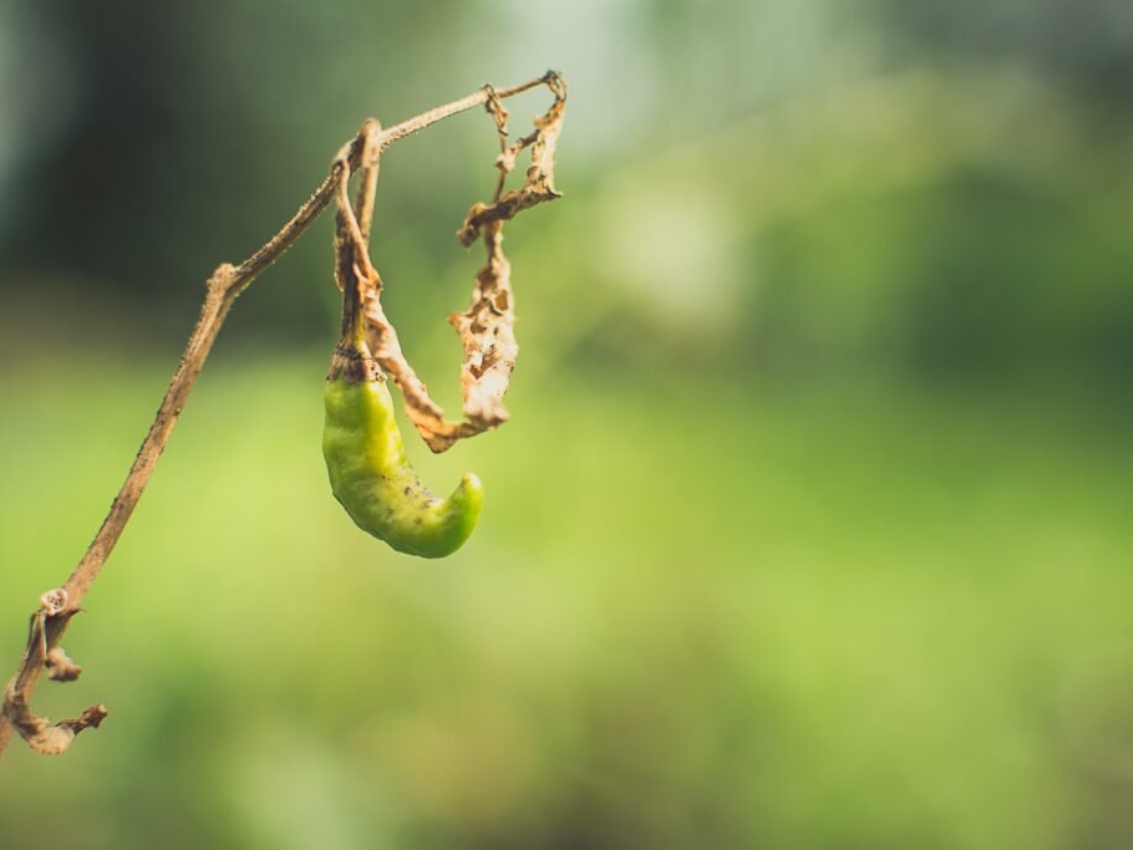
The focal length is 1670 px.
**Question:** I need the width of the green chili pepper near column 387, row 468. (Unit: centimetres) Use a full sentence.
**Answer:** Edge to edge, the green chili pepper near column 387, row 468 spans 1.0cm.

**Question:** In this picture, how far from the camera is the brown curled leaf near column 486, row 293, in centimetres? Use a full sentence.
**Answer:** The brown curled leaf near column 486, row 293 has a depth from the camera of 22.9cm.

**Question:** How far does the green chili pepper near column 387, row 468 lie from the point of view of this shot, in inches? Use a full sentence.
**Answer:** From where the picture was taken, the green chili pepper near column 387, row 468 is about 8.1in away.

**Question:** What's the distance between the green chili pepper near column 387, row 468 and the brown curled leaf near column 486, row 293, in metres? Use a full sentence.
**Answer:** The green chili pepper near column 387, row 468 and the brown curled leaf near column 486, row 293 are 0.036m apart.

